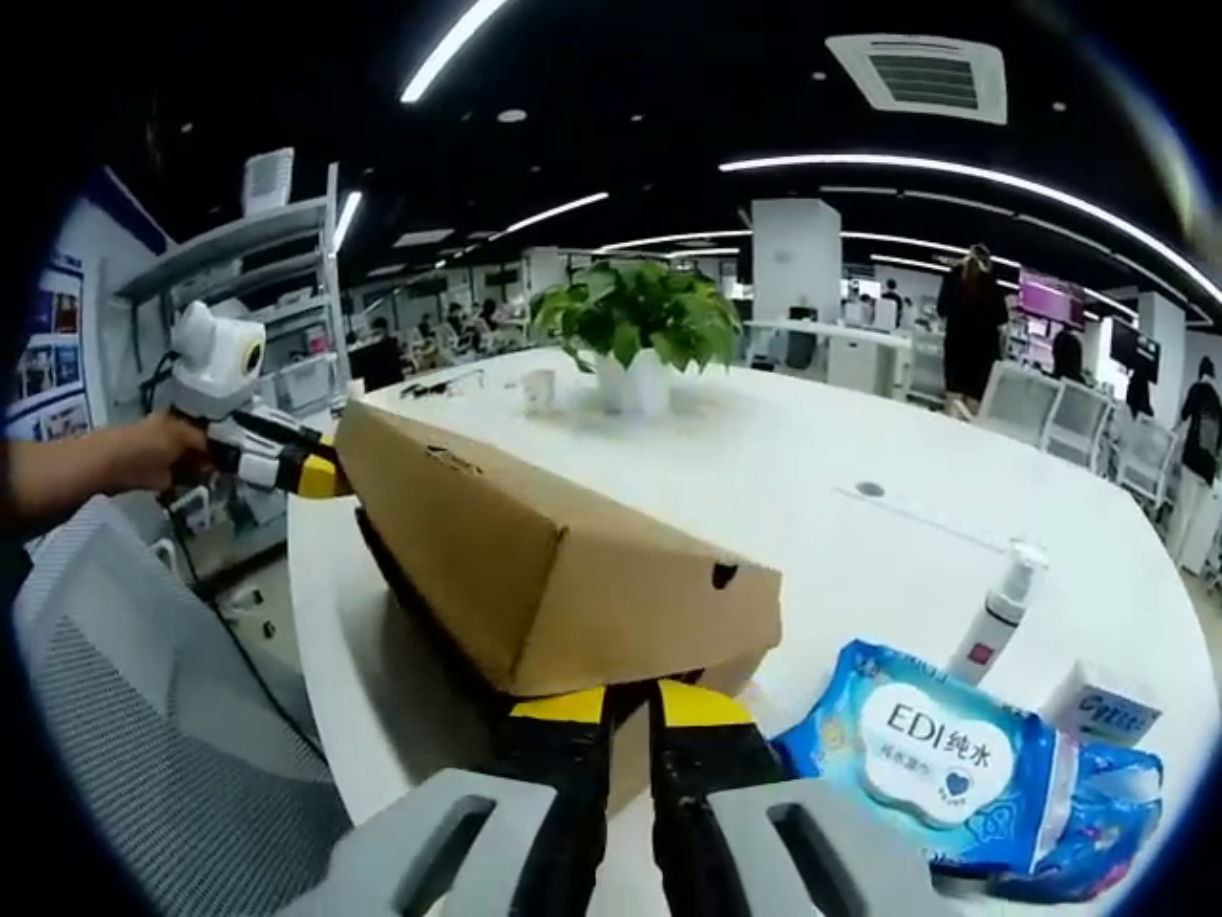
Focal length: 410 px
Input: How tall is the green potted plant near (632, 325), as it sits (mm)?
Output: I'd say 253 mm.
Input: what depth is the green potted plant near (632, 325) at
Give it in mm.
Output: Roughly 616 mm.
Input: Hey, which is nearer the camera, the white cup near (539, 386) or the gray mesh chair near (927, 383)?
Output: Looks like the white cup.
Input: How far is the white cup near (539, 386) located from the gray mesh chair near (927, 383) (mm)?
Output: Just about 2840 mm.
